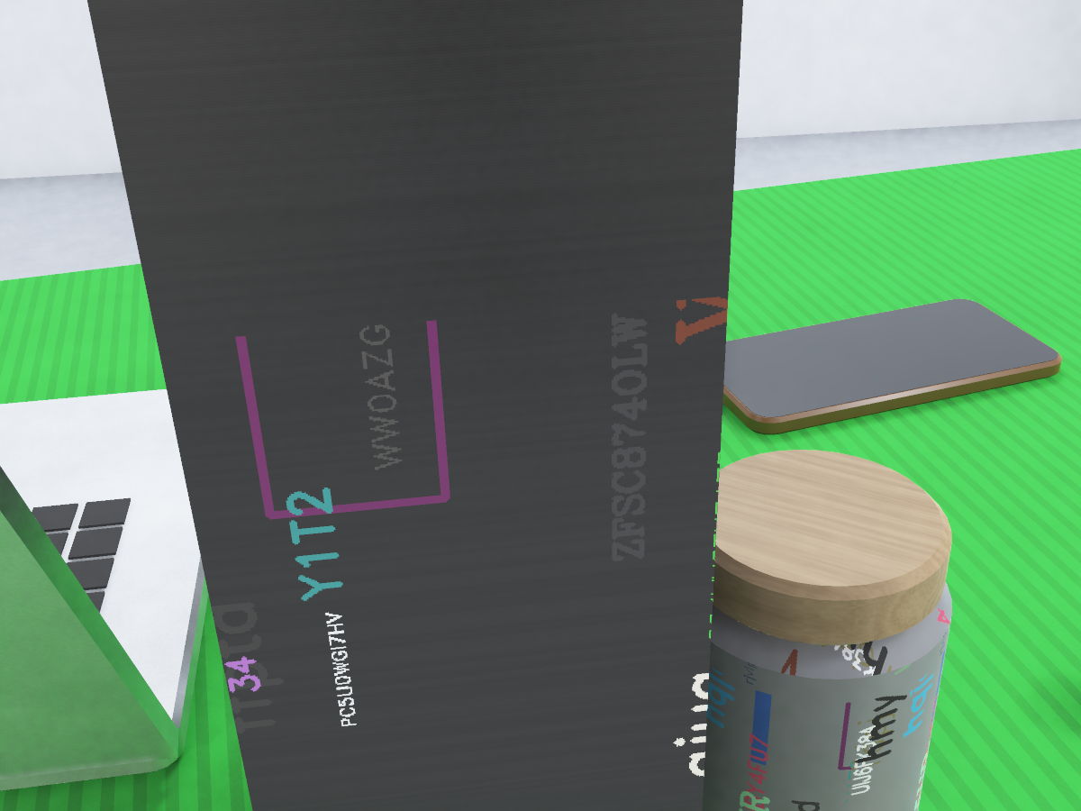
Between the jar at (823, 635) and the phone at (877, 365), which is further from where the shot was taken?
The phone.
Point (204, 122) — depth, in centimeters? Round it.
10 cm.
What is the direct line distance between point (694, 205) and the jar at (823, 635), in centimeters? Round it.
15 cm.
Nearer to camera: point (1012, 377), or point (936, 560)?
Point (936, 560).
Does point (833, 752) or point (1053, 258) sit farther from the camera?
Point (1053, 258).
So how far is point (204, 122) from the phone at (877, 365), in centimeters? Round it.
47 cm.
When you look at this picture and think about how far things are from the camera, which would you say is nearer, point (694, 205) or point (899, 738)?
Point (694, 205).
